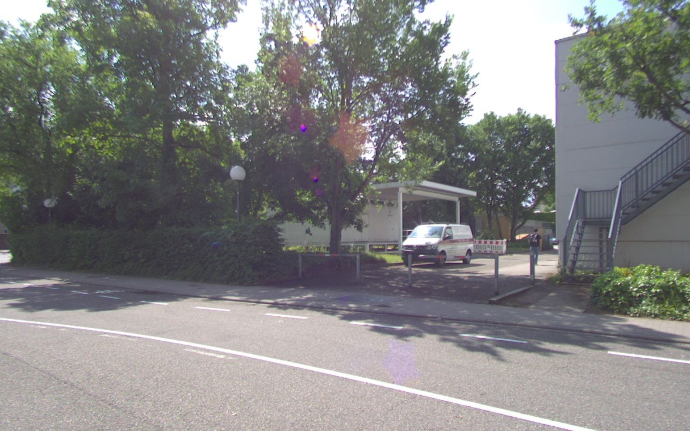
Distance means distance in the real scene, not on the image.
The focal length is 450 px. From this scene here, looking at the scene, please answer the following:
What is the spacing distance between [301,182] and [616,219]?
35.1 feet

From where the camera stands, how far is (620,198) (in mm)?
14553

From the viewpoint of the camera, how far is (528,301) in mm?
10211

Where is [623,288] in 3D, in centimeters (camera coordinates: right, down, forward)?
(535, 137, 881)

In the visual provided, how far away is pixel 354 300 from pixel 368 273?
6397 mm

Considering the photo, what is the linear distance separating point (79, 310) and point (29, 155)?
22517 millimetres

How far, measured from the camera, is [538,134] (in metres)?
43.0

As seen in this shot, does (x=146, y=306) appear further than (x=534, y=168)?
No

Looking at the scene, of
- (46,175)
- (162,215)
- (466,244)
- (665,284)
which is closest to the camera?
(665,284)

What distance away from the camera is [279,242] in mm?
14542

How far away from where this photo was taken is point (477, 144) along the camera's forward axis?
4237cm

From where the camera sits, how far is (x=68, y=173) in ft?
90.8

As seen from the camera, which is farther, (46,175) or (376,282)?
(46,175)

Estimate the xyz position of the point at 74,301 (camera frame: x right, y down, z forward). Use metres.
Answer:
(-6.98, 2.16, 11.10)

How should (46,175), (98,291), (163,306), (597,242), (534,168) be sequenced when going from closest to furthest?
(163,306)
(98,291)
(597,242)
(46,175)
(534,168)

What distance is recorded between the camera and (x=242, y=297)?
37.7 ft

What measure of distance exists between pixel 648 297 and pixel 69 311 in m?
11.7

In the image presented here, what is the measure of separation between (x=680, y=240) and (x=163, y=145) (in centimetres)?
2029

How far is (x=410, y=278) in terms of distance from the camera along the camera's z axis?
15372mm

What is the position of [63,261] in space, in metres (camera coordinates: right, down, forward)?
(-14.63, 2.31, 22.45)

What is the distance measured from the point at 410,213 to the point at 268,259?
104ft

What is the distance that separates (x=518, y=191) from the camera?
4231 centimetres

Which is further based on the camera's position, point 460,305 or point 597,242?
point 597,242
